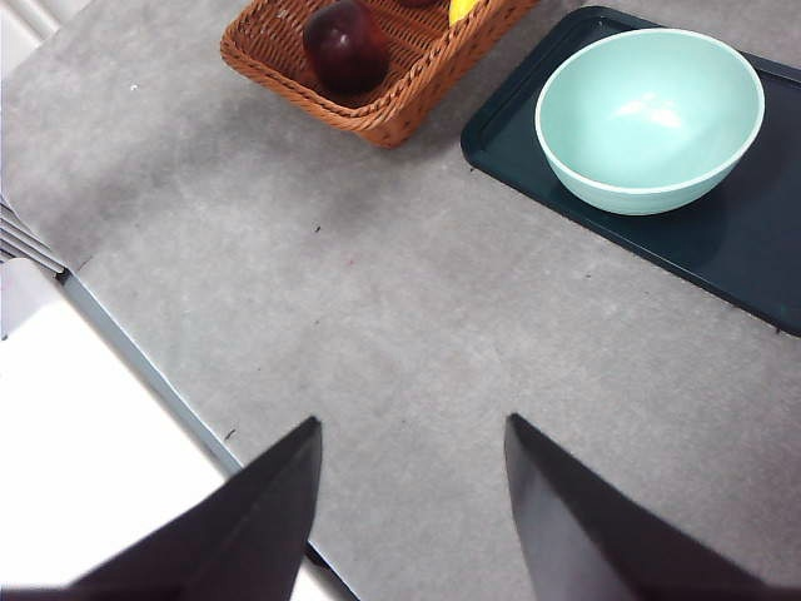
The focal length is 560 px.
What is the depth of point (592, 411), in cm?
31.3
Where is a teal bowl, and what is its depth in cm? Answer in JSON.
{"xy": [646, 118], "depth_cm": 37.5}
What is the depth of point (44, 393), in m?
0.426
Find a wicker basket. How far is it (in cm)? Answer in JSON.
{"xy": [432, 53], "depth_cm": 38.3}
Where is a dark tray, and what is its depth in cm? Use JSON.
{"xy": [732, 243], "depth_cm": 33.0}
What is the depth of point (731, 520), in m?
0.273
